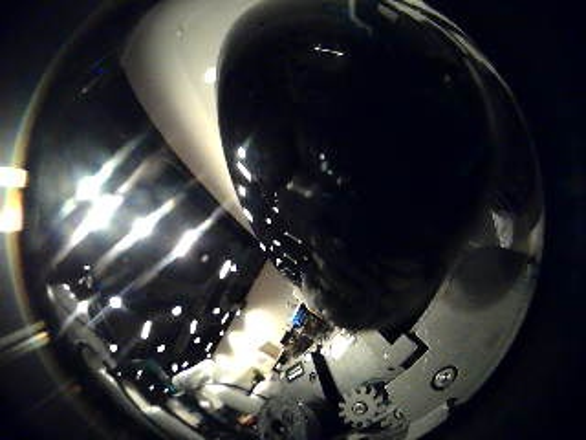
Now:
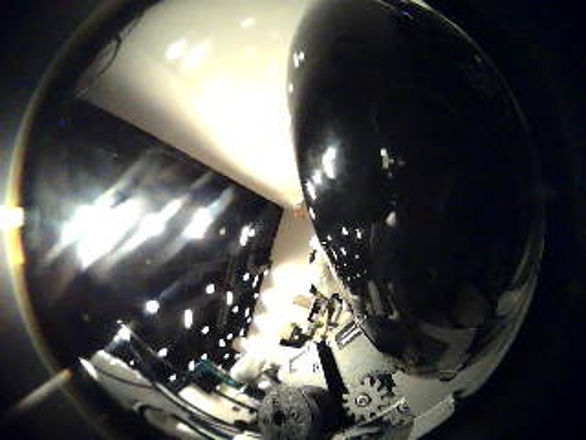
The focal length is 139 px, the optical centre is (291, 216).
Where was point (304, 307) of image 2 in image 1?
[271, 356]
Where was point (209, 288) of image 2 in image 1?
[176, 310]
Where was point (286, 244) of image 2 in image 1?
[265, 289]
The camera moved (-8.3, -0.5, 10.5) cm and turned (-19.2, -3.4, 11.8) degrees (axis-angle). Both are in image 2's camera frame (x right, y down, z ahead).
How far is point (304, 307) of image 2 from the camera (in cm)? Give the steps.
Match in image 1: (271, 356)
Lens distortion: too large to triangulate
Depth by eye ~ 463.7 cm
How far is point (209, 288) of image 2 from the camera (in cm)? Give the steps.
Match in image 1: (176, 310)
Lens distortion: too large to triangulate
Depth by eye ~ 341.4 cm
